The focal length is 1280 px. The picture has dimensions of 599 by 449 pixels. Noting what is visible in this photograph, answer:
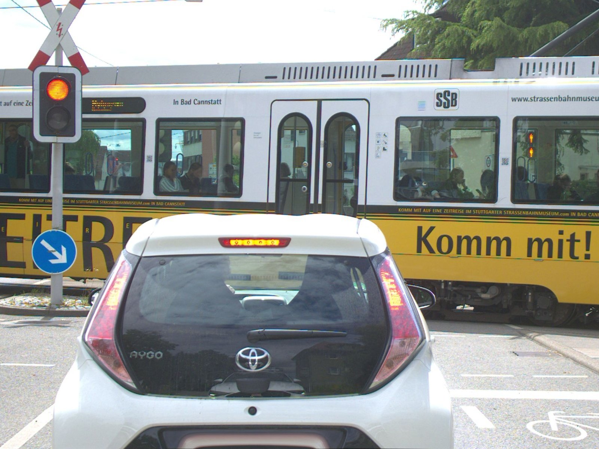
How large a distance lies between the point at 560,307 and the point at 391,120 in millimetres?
3505

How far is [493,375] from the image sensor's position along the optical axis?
475 inches

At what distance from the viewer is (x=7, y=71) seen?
2123cm

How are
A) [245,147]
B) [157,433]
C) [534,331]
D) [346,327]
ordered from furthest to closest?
[245,147]
[534,331]
[346,327]
[157,433]

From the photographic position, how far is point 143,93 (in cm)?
1980

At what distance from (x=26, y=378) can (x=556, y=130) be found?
10905 mm

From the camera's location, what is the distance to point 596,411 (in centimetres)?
985

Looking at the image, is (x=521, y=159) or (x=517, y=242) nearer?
(x=517, y=242)

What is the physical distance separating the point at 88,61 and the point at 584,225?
700cm

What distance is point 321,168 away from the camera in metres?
21.2

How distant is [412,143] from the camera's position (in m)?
20.3

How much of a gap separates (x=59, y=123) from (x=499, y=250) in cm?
615

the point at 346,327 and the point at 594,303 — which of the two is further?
the point at 594,303

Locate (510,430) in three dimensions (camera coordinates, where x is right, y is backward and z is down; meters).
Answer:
(1.46, -8.87, 1.41)

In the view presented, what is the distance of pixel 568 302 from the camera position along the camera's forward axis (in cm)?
1715

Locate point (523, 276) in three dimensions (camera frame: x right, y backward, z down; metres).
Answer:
(3.04, -17.36, 0.70)

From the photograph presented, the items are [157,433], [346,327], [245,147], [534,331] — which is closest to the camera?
[157,433]

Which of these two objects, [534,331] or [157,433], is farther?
[534,331]

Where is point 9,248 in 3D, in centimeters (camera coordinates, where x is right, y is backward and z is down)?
(-467, -2072, 38)

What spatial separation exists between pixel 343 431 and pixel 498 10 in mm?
22115

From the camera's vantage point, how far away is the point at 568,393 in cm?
1089

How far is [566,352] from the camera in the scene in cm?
1411

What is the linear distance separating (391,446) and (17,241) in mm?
16521
